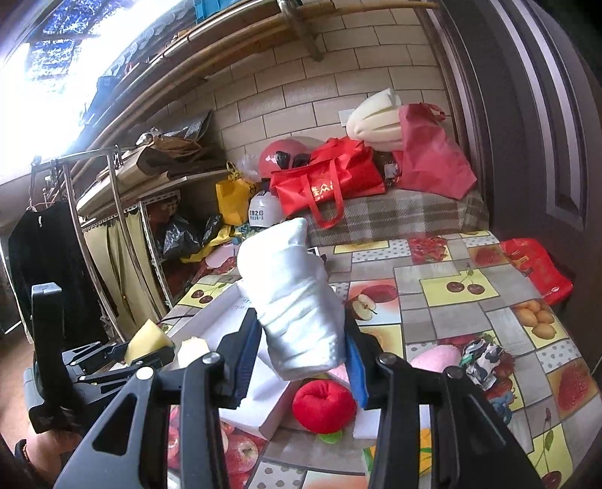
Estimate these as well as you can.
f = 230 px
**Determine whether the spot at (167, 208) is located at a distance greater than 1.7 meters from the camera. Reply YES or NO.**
NO

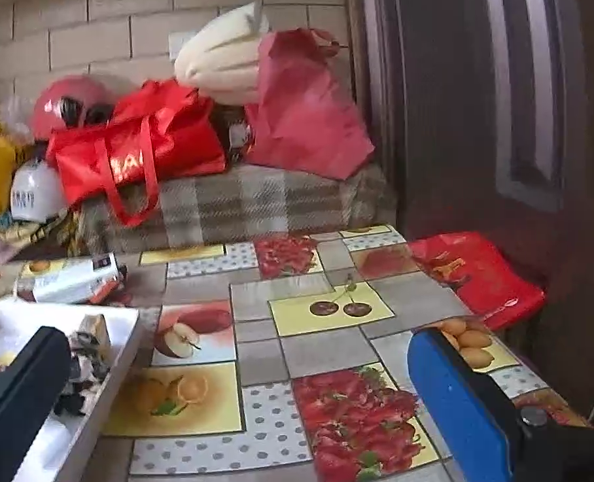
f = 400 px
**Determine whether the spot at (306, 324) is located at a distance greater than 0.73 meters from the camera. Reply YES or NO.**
NO

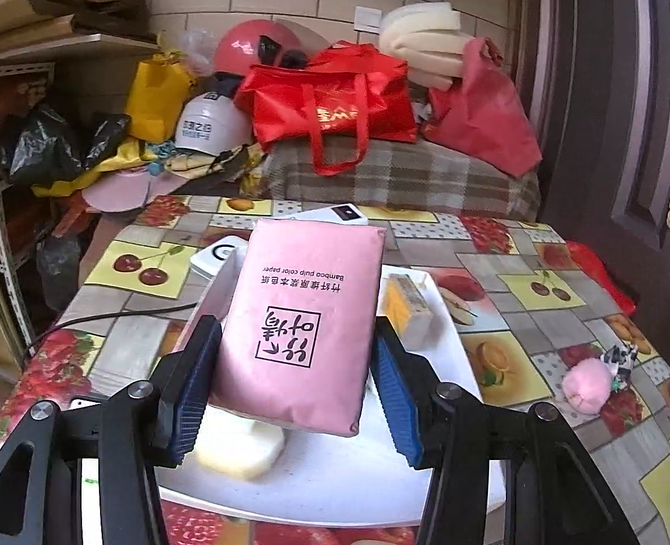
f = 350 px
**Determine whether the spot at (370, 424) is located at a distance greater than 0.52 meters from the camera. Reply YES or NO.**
NO

